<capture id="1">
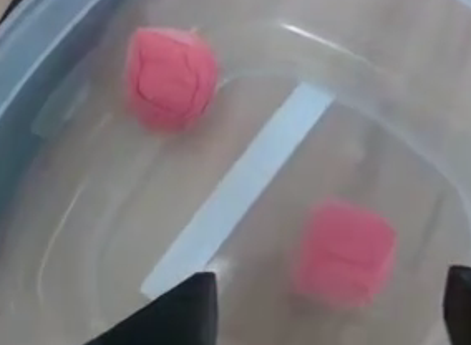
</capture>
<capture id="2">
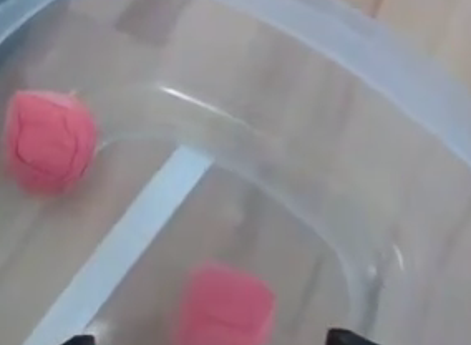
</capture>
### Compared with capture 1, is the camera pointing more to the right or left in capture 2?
right

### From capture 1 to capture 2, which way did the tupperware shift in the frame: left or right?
left

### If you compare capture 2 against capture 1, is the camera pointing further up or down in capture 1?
down

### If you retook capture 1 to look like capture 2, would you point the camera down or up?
up

